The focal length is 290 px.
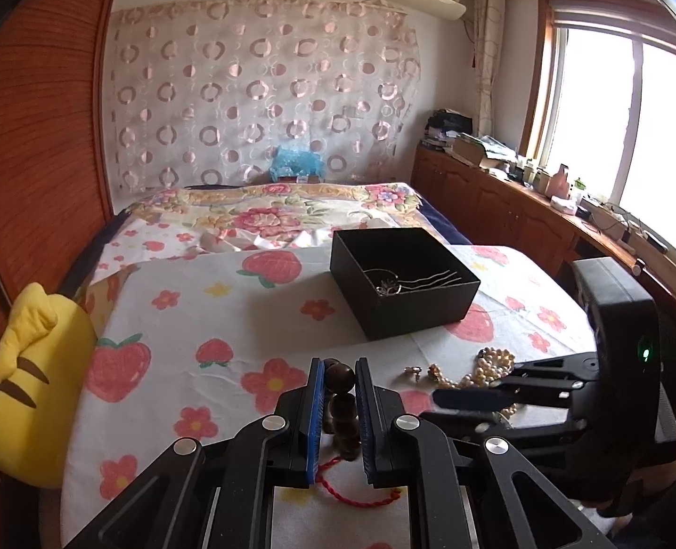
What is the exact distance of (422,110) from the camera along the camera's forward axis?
2010 mm

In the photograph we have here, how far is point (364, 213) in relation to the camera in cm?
127.5

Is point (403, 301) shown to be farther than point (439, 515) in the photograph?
Yes

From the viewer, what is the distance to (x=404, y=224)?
1.25 metres

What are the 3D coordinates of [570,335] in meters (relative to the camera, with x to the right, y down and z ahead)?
(0.336, 0.081, 0.311)

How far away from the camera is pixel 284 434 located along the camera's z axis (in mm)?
69

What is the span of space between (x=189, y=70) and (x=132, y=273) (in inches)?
74.44

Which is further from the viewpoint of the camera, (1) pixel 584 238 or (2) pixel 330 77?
(2) pixel 330 77

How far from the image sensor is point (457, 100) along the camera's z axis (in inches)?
78.78

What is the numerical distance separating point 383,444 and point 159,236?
41.37 inches

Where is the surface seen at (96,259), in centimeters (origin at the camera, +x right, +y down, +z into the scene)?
(-73.5, -6.3, 65.6)

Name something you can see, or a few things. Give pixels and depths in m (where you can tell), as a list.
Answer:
- brown wooden bead bracelet (342, 410)
- cluttered wooden counter (553, 201): 1.152 m
- wooden wardrobe (35, 140)
- open black box (402, 276)
- yellow plush (35, 380)

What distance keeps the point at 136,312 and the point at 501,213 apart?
1.73m

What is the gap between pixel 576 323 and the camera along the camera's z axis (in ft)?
1.10

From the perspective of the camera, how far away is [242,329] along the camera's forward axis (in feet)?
0.89

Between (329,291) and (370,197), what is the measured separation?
1190 mm

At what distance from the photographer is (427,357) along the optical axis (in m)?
0.27

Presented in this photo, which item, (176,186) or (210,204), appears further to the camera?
(176,186)
